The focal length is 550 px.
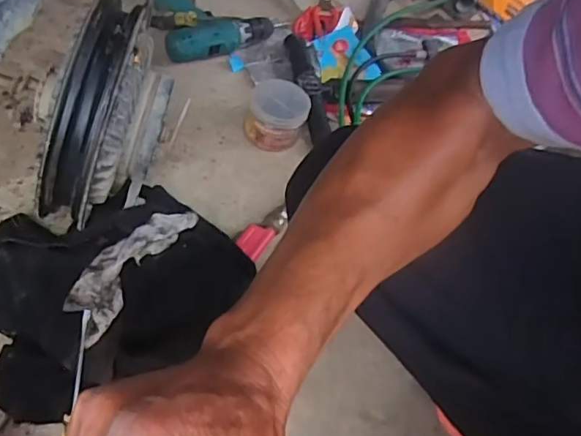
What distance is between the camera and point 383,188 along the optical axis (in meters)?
0.325

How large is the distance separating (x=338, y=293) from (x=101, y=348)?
1.053 feet

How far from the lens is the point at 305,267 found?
292 millimetres

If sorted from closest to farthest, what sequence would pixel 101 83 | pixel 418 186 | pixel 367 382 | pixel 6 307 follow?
1. pixel 418 186
2. pixel 101 83
3. pixel 6 307
4. pixel 367 382

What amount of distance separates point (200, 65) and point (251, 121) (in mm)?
172

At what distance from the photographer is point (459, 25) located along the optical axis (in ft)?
3.556

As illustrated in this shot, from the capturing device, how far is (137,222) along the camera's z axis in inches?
25.57

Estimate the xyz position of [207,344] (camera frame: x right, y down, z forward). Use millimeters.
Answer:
(-44, 65, 285)

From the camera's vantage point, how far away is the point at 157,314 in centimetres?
55.3

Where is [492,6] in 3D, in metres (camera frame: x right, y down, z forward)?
(0.383, -0.411, 1.114)

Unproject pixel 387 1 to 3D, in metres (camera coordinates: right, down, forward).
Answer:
(0.174, -0.401, 1.031)

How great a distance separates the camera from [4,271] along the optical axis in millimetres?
538

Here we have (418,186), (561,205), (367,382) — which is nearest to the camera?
(418,186)

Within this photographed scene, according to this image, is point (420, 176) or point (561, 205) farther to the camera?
point (561, 205)

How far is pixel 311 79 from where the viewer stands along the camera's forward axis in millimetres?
852

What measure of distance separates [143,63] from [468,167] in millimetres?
354

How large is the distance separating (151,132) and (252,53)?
40.2 centimetres

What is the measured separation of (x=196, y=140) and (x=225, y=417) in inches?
23.17

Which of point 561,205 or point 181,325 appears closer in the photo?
point 561,205

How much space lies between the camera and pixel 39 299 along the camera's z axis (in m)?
0.540

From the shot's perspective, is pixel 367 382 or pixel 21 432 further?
pixel 367 382

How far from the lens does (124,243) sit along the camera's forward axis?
0.580m

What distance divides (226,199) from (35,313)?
0.294 m
